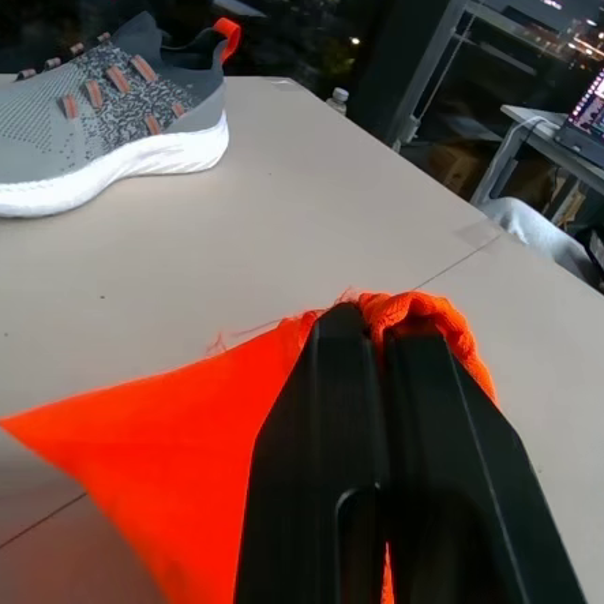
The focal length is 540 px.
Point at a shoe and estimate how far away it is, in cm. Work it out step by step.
Position in the image: (55, 120)
Endpoints: (53, 70), (91, 198)
Size in pixels = √((91 - 53)² + (198 - 70)²) = 134 px
Actual size ≈ 8.5 cm
Depth = focal length × actual size / size in pixels = 540 × 8.5 / 134 = 34.3 cm
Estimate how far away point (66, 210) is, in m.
0.36
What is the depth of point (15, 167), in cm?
31.5
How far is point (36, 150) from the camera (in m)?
0.33
